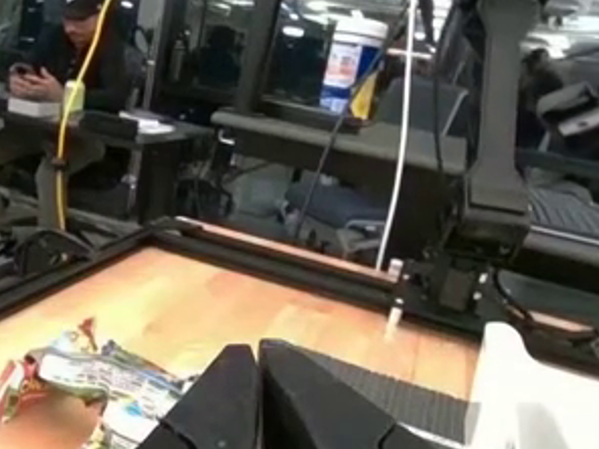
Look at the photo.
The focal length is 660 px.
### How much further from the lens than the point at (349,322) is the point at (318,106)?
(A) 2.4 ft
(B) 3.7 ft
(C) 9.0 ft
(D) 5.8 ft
A

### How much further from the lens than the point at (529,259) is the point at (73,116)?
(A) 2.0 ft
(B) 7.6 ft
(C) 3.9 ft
C

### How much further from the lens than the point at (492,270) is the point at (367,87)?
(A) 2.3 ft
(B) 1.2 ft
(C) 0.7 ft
A

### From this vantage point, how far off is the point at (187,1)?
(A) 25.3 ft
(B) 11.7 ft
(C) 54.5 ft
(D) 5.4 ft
B

